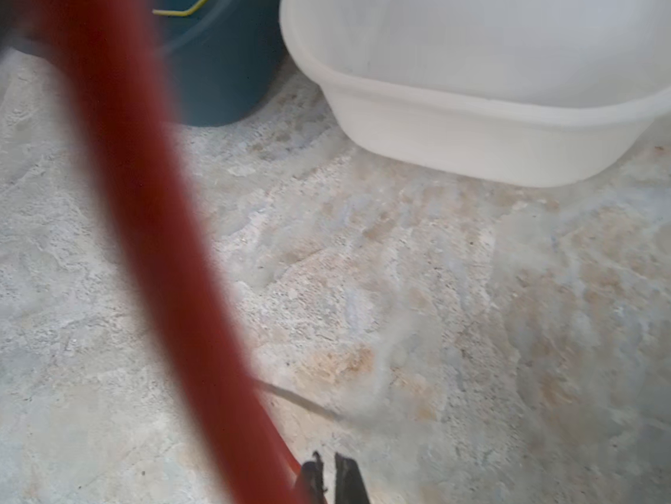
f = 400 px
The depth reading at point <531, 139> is 14 cm.
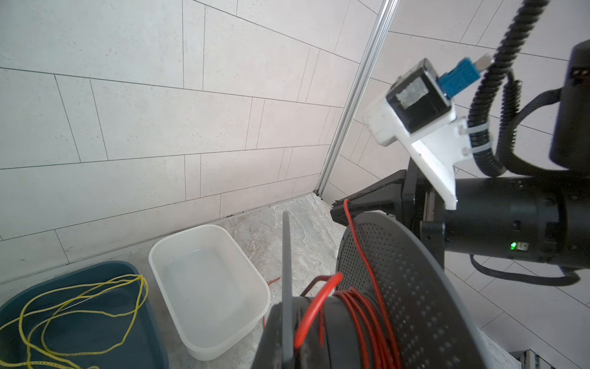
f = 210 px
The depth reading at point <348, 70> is 66 cm.
